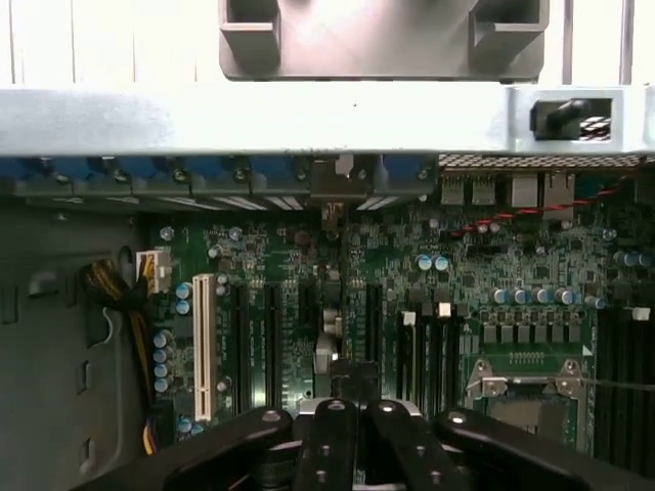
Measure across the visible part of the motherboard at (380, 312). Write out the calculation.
Physical size ~ 27.3 cm
Edges: (155, 304), (597, 320)
Size in pixels = sqrt((597 - 155)**2 + (320 - 304)**2) = 442 px
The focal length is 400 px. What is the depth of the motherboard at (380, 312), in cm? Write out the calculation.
Depth = focal length * physical size / size in pixels = 400 * 27.3 / 442 = 24.7 cm
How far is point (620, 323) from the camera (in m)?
0.244
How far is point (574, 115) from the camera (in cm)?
8.8
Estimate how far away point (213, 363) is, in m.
0.241
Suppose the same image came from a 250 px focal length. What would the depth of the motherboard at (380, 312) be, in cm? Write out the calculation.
Depth = focal length * physical size / size in pixels = 250 * 27.3 / 442 = 15.4 cm
